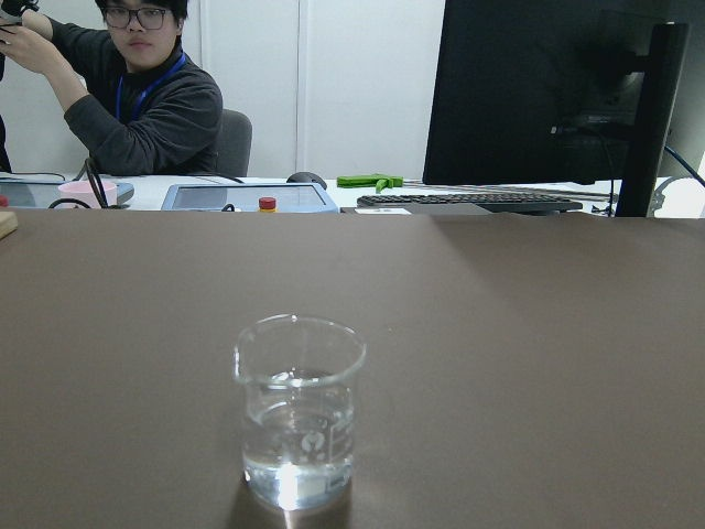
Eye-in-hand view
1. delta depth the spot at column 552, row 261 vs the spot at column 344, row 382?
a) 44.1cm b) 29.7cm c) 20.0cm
b)
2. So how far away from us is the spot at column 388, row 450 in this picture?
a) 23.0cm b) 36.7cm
a)
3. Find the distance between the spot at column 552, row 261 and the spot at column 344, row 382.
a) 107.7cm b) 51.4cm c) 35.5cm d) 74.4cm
c)
